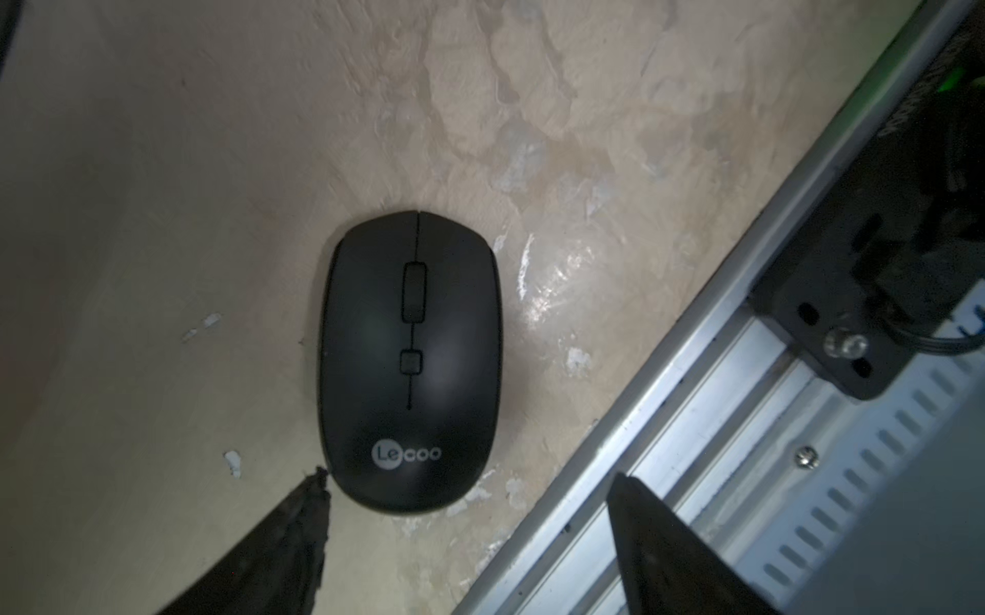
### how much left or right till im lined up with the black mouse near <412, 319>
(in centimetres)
Left: 2.0 centimeters.

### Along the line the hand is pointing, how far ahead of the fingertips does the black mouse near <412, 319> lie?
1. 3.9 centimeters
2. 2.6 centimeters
2

